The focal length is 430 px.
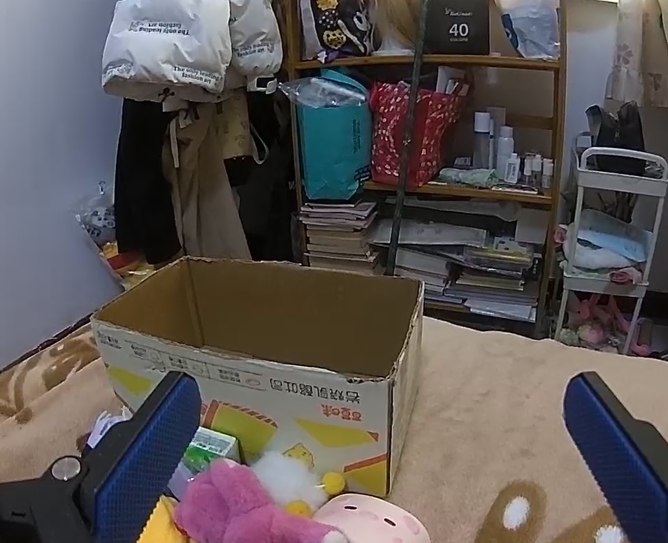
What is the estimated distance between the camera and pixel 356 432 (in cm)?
26.1

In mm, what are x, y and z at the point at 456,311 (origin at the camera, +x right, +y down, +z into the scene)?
(335, 112, 1154)

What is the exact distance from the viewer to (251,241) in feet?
4.150

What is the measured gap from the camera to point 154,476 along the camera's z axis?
82 mm

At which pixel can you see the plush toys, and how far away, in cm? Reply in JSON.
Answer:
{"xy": [274, 535], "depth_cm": 19.5}

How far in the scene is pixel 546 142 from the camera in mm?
1070

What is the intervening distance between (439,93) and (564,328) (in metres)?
0.660

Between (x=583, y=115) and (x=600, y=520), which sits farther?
(x=583, y=115)

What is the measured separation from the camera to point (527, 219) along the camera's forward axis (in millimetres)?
1026

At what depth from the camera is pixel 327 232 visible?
1.173 m

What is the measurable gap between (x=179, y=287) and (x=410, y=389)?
248 mm

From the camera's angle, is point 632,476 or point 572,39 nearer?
point 632,476

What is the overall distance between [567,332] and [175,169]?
43.68 inches

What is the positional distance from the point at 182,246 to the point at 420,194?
2.264 ft

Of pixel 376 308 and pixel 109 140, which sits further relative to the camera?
pixel 109 140

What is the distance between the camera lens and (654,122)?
2.950 feet

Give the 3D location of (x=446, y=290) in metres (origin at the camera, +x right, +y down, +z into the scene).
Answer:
(0.303, 0.052, 1.139)

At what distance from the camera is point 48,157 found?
1035mm
